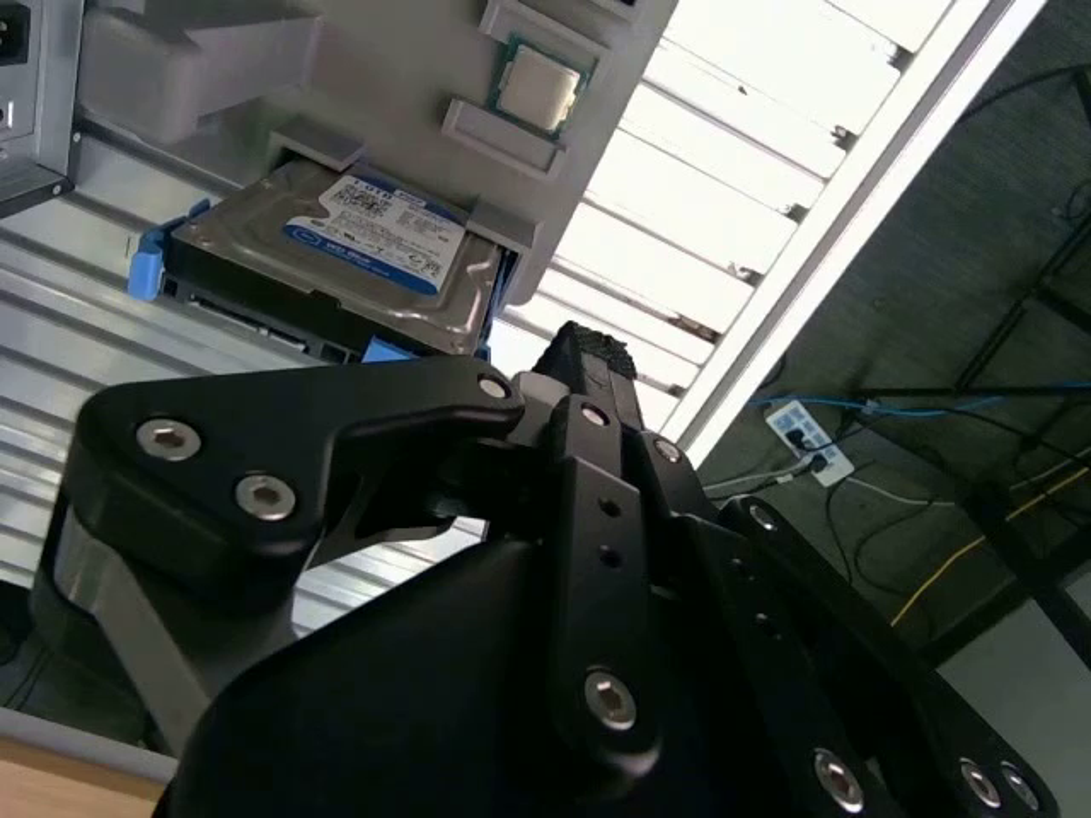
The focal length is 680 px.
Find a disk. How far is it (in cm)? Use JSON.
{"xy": [367, 246], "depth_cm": 25.7}
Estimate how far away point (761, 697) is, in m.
0.071
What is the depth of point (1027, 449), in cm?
138.4
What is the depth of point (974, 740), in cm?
8.5
